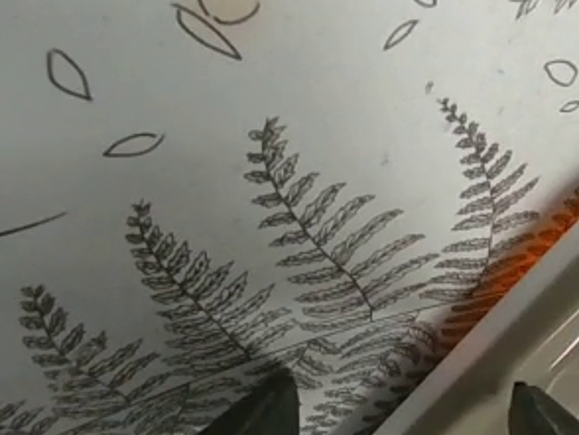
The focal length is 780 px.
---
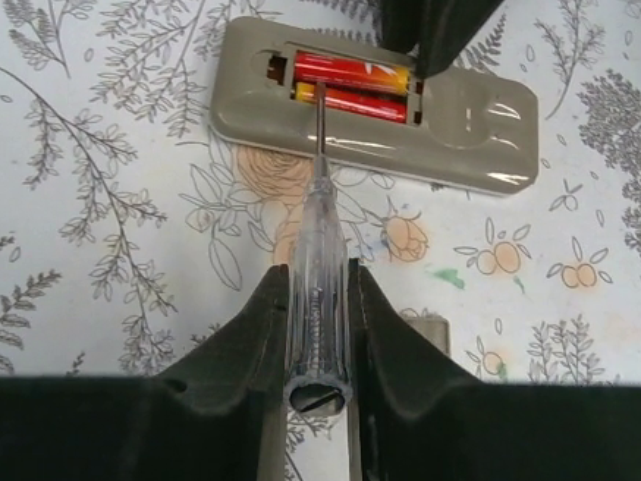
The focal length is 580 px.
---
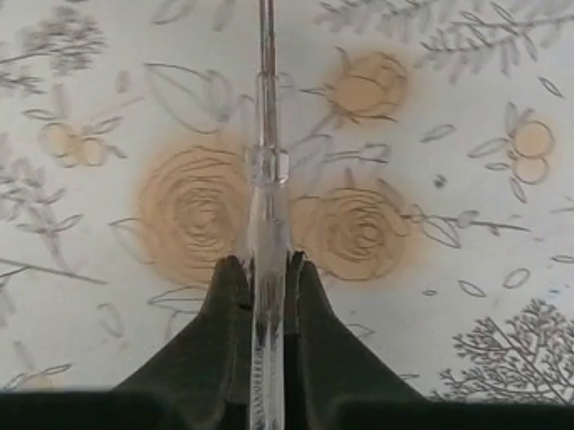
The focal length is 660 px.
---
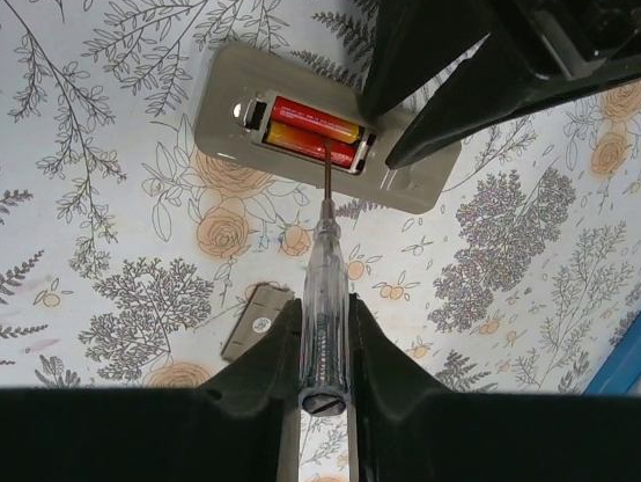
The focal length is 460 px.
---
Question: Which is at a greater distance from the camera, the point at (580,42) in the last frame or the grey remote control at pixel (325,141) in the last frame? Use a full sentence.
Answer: The grey remote control at pixel (325,141) in the last frame is farther.

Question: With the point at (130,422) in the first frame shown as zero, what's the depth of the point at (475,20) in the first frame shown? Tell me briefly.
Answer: Around -2.8 centimetres, I think.

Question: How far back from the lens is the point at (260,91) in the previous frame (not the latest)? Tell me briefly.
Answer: Around 17.5 centimetres.

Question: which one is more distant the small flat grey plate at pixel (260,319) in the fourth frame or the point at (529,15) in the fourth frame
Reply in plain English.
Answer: Probably the small flat grey plate at pixel (260,319) in the fourth frame.

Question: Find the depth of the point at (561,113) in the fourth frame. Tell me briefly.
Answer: It's about 26.3 centimetres away.

